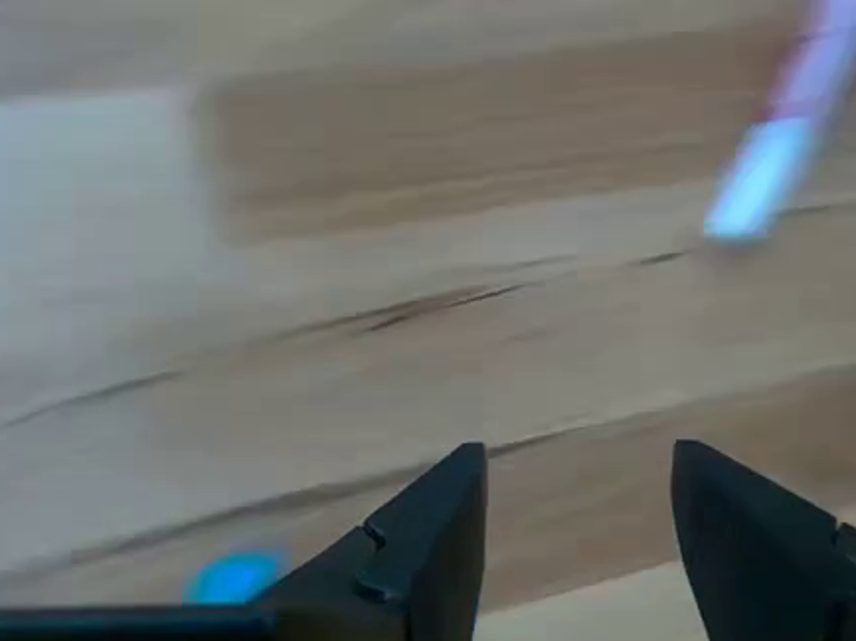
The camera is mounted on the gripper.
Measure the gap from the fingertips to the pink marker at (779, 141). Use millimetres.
103
